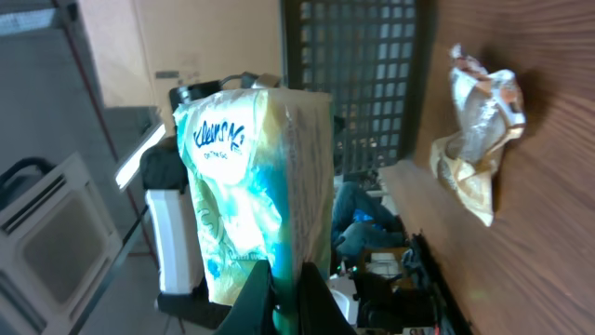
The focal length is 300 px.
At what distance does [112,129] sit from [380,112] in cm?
226.7

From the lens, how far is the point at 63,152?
2.197m

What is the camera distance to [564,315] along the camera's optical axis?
11.30 inches

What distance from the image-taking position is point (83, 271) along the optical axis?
61.33 inches

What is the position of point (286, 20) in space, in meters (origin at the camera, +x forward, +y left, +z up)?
(0.506, 0.014, 0.246)

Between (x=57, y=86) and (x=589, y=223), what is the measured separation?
8.857 ft

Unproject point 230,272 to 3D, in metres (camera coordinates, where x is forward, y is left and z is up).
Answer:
(0.093, 0.020, -0.033)

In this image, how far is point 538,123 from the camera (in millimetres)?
311

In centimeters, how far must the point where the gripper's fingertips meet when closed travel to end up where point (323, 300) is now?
2.8

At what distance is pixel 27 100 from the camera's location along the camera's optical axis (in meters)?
1.992

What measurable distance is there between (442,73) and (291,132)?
1.745ft

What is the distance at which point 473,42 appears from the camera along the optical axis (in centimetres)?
42.2

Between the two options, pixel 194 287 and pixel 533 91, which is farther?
pixel 194 287

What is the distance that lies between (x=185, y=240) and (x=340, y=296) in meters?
0.268

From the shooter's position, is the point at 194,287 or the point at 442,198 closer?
the point at 194,287

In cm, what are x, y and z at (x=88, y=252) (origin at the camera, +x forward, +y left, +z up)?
(161.6, 111.5, -46.7)

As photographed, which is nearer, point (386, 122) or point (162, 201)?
point (162, 201)

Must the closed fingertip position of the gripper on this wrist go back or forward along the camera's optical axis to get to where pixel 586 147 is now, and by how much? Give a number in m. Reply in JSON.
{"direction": "forward", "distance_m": 0.167}

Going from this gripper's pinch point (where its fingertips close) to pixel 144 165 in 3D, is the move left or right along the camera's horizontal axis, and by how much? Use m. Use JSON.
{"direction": "left", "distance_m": 0.206}

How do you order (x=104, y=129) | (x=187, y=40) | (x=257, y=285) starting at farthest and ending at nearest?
1. (x=104, y=129)
2. (x=187, y=40)
3. (x=257, y=285)

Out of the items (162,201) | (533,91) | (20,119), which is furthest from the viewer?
(20,119)

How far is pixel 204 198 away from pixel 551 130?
351mm

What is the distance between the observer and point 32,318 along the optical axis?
4.116ft

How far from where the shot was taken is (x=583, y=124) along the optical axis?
264 mm

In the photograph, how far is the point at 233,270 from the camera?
9.2 centimetres

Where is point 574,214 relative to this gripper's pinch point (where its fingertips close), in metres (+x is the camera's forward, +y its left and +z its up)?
(0.179, -0.256, -0.009)

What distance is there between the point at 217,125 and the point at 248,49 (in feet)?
2.362
